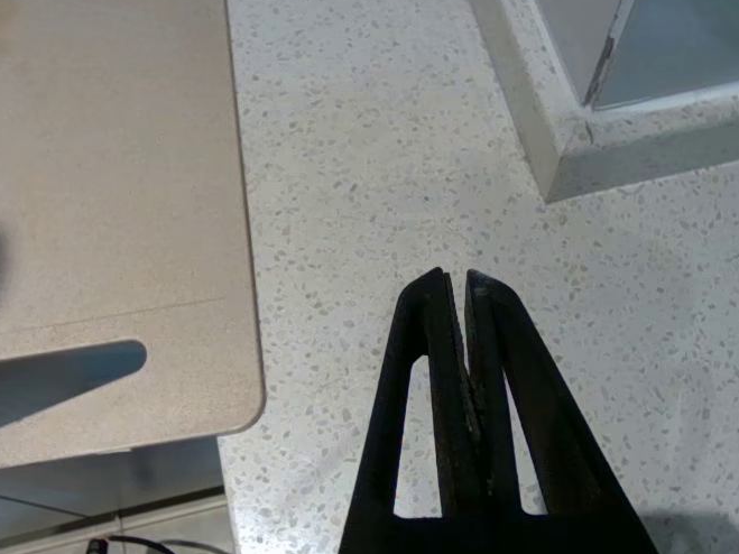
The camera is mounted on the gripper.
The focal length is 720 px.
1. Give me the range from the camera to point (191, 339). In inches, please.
14.0
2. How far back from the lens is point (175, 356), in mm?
353
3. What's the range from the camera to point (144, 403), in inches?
13.6
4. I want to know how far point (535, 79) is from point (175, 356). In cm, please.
21.7
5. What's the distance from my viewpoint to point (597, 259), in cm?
36.3
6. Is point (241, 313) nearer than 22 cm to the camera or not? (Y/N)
N
